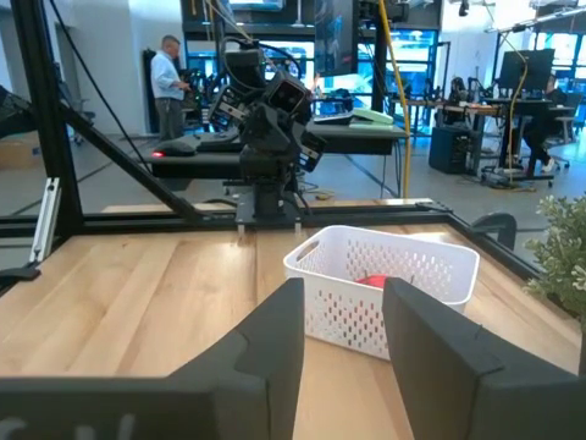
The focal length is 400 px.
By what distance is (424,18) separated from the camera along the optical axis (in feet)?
14.217

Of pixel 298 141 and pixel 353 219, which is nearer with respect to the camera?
pixel 298 141

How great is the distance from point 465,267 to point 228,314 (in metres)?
0.288

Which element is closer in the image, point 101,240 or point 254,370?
point 254,370

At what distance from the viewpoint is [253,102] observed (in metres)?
0.564

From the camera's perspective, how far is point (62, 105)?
0.666m

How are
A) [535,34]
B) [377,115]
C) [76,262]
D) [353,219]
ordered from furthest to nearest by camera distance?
[535,34] > [377,115] > [353,219] > [76,262]

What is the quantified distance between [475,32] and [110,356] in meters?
4.964

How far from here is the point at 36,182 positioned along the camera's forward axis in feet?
13.527

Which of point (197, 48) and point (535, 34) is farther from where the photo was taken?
point (197, 48)

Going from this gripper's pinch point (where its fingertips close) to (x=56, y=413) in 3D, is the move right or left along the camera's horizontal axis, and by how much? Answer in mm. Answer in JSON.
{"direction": "left", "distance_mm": 37}

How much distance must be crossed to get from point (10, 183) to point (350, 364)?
15.636 ft

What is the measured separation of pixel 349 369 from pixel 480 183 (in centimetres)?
426.6

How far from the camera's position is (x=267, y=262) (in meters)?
0.626

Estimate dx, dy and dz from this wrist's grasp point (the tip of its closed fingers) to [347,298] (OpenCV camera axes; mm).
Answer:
(38, 58, 280)

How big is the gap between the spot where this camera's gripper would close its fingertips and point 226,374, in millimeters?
56

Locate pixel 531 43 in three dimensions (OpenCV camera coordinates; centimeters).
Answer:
(260.9, -192.8, 417.8)

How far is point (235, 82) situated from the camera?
56.6 cm

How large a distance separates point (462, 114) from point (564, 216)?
465.1cm

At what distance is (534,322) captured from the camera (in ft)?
1.504

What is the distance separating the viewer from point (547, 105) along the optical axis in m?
3.772

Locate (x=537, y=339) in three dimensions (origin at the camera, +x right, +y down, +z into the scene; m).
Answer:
(0.276, 0.134, 0.428)

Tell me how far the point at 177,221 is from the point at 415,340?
0.719 m

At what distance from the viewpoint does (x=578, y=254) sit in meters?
0.293

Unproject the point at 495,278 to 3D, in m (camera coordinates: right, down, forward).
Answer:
(0.296, 0.085, 0.564)

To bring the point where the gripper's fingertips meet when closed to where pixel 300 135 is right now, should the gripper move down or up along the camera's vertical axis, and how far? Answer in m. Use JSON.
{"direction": "up", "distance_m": 0.144}

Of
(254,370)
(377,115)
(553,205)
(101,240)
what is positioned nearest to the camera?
(254,370)
